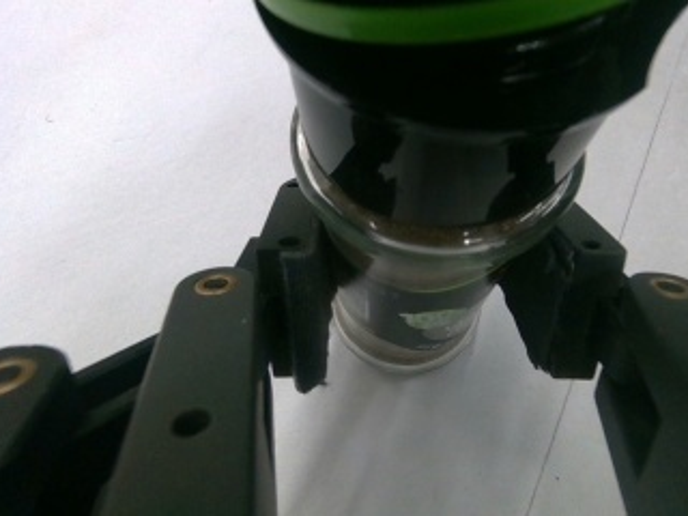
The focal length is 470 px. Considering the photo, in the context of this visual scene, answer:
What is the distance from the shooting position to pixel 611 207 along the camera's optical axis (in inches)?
5.74

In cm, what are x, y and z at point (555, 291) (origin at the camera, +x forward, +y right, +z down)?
(7.2, 3.4, 0.5)

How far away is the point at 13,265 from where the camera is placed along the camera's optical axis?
15.0cm

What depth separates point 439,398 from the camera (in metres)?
0.12

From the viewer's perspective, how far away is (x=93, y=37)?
0.19 metres

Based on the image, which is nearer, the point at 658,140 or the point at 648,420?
the point at 648,420

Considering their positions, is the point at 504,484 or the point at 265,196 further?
the point at 265,196

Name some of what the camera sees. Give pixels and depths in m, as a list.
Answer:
- little jar (437,203): 0.055 m

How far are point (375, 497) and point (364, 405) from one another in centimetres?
2.2

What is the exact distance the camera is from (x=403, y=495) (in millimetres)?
115

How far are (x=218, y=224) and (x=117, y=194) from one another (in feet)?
0.12

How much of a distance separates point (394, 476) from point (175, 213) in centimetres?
10.3

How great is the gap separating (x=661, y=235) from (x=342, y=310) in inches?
4.30

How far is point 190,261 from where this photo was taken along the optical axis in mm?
147

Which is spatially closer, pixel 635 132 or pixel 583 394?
pixel 583 394

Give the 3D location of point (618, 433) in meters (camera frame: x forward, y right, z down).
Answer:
(0.062, 0.039, 0.025)

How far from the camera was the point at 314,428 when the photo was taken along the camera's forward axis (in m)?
0.12

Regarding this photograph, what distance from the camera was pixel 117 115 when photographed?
17.4cm
